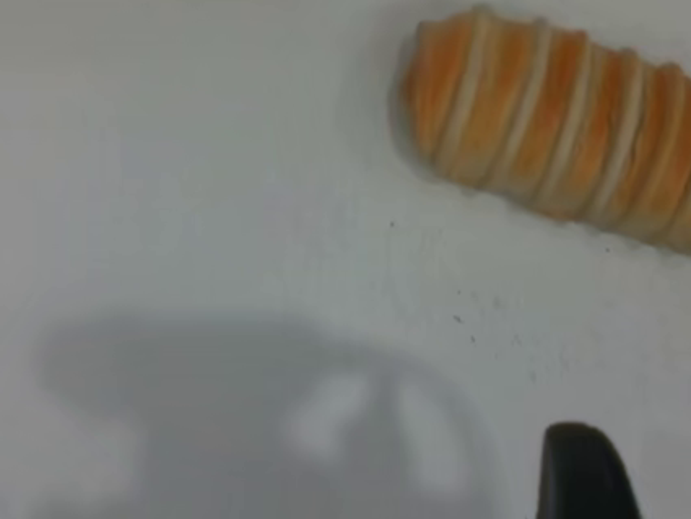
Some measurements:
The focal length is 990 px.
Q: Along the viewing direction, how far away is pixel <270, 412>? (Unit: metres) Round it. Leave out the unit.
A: 0.32
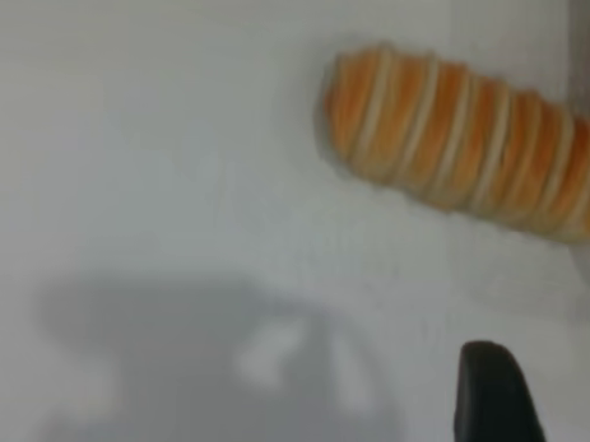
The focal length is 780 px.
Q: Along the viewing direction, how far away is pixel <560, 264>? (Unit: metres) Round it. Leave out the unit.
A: 0.34
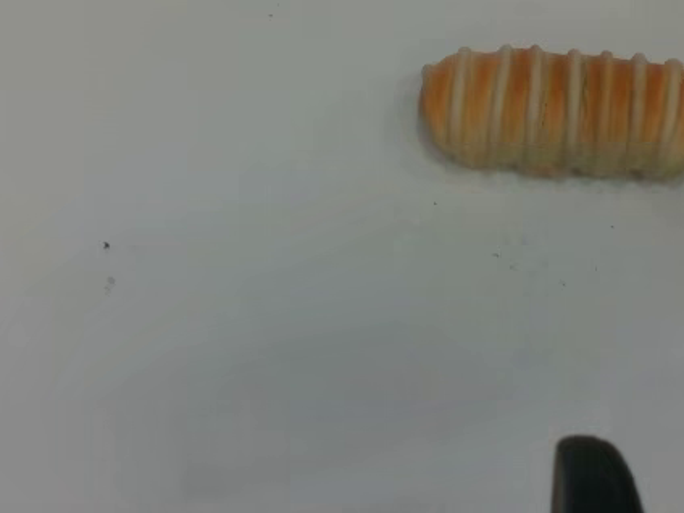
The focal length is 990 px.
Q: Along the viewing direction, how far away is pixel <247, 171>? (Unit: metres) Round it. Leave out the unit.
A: 0.48
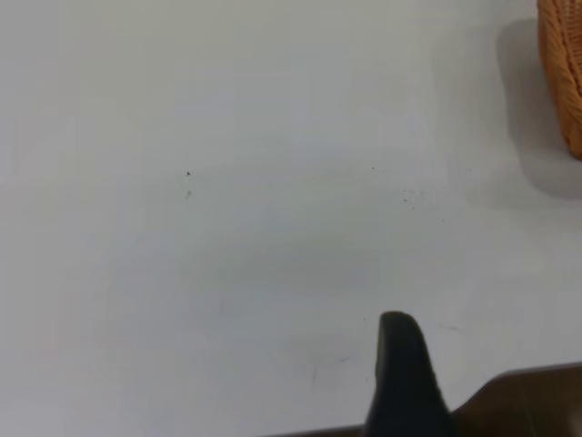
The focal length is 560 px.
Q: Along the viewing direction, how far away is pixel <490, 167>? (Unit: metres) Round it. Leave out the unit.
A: 0.46
